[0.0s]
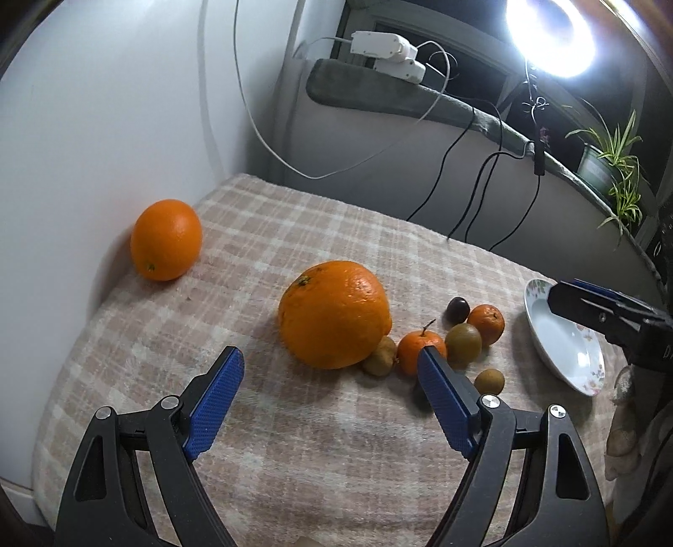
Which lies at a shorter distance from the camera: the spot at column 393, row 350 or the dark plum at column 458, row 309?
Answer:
The spot at column 393, row 350.
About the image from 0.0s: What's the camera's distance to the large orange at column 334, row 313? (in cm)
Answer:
Approx. 13.9 cm.
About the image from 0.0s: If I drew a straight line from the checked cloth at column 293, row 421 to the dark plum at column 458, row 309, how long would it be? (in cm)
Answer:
Approx. 17.1 cm.
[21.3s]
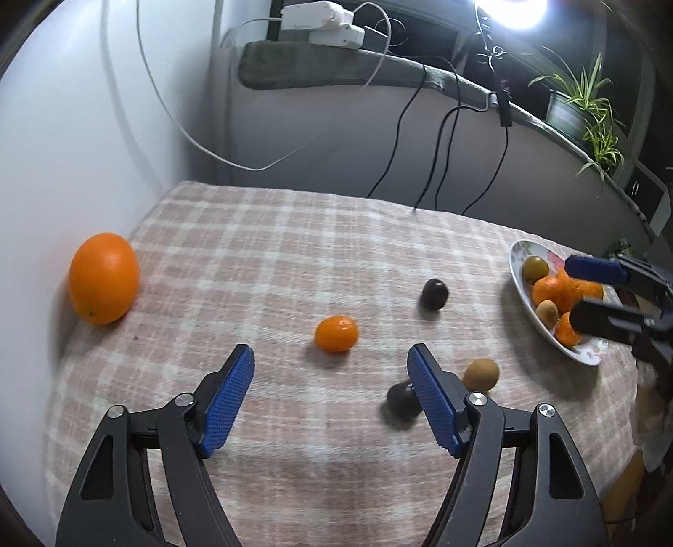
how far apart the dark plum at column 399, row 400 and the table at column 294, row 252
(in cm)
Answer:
Approx. 15.1 cm.
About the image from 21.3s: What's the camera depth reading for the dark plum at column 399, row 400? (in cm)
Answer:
Approx. 13.5 cm.
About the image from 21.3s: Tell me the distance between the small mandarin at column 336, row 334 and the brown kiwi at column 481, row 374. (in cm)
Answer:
Approx. 10.5 cm.
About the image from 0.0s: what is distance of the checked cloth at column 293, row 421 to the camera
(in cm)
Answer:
Approx. 13.8 cm.
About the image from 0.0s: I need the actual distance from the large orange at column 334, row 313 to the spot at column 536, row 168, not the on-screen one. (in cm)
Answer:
Approx. 48.0 cm.
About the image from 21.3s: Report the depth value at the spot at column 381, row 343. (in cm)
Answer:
Approx. 17.9 cm.
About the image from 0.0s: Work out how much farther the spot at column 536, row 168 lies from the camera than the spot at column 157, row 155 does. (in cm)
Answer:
Approx. 15.4 cm.
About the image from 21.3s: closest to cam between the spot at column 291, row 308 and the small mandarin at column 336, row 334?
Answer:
The small mandarin at column 336, row 334.
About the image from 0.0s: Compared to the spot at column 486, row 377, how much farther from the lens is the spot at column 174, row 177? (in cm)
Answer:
Approx. 5.0 cm.
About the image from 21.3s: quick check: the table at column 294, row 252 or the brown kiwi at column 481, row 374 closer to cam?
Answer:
The brown kiwi.
